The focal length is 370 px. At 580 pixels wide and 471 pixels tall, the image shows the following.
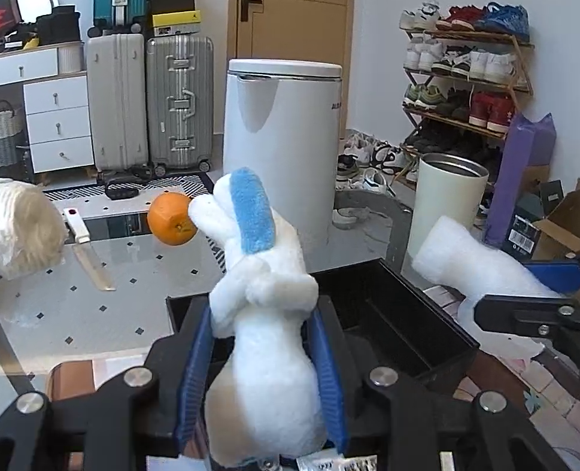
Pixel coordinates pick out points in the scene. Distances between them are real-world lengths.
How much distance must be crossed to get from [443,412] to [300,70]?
1.118ft

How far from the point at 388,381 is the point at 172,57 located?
1857 millimetres

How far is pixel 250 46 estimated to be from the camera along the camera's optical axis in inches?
85.78

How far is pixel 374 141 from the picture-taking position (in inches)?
89.43

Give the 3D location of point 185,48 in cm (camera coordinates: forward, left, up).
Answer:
(159.0, 50.7, 91.8)

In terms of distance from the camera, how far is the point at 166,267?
1.308ft

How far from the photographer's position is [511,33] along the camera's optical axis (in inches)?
44.64

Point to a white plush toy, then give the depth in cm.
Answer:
(258, 346), 10.4 cm

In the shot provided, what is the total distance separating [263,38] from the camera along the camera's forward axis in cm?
218.8

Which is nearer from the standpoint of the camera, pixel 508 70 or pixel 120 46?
pixel 508 70

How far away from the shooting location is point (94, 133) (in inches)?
63.50

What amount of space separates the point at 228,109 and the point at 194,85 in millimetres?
1502

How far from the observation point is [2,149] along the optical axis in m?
1.452

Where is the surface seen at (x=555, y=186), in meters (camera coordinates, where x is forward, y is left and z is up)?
(1.226, -1.106, 0.180)

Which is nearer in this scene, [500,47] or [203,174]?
[500,47]

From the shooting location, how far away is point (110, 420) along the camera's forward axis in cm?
6.2

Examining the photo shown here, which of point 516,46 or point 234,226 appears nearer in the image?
point 234,226

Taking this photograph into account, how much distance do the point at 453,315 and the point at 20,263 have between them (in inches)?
18.36
